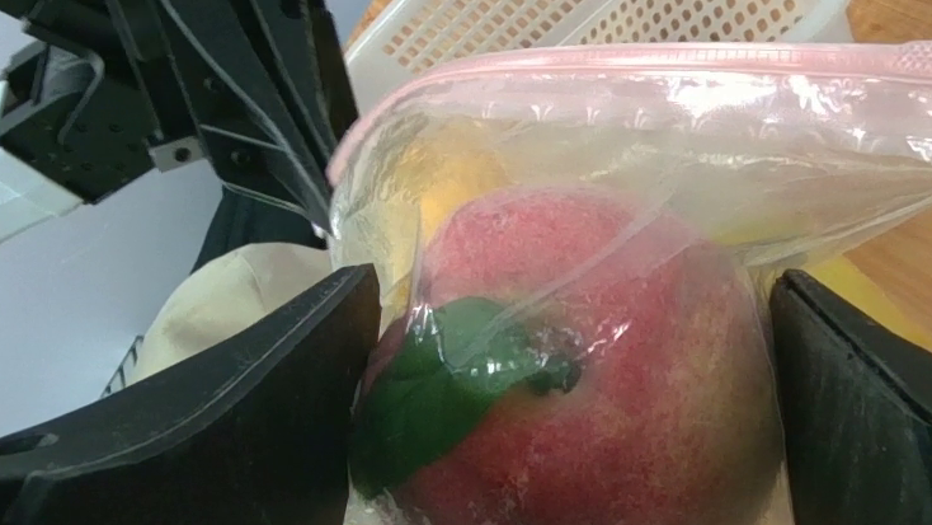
The side offset from the fingertips to the pink fruit seen at (605, 402) works out to 0.6 cm to the right.
For the fingers to line up with the zip strip seen at (682, 62), the hand should shift 2.0 cm to the right.
Depth-wise, along the approach, the zip strip seen at (682, 62) lies in front of the fingers by 2.3 cm.
